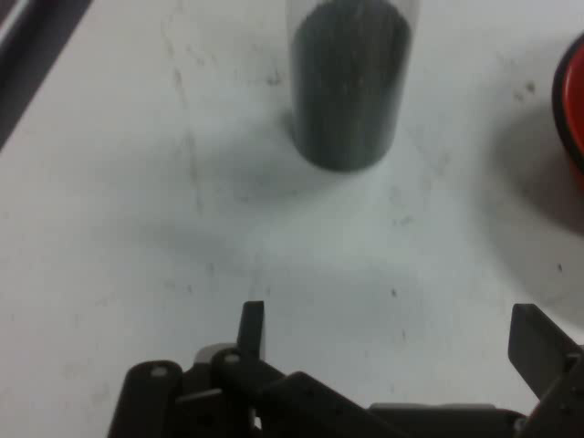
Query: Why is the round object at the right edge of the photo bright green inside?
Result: The round object at the right edge is not green inside; it is red with a black rim.
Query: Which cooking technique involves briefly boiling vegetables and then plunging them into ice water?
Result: Blanching
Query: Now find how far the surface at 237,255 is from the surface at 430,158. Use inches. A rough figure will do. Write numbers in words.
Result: Five inches.
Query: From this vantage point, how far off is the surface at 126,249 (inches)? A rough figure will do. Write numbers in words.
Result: Thirteen inches.
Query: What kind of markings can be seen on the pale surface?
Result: Dark smudges and scuffs
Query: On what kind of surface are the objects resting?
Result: The objects are resting on a flat, whitish surface that appears worn.
